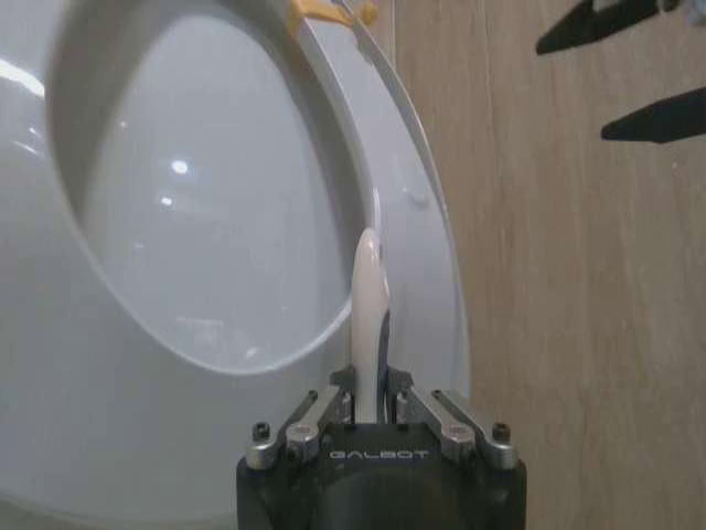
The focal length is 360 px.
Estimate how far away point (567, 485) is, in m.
0.522
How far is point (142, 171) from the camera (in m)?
0.265
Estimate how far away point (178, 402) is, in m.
0.171
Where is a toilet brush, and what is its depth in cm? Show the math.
Pixel: (367, 297)
Endpoints: (351, 325), (387, 326)
Apparent size = sqrt((387 - 351)^2 + (326 - 325)^2) = 36 px
Physical size: about 1.9 cm
Depth = focal length * physical size / apparent size = 360 * 1.9 / 36 = 19.0 cm
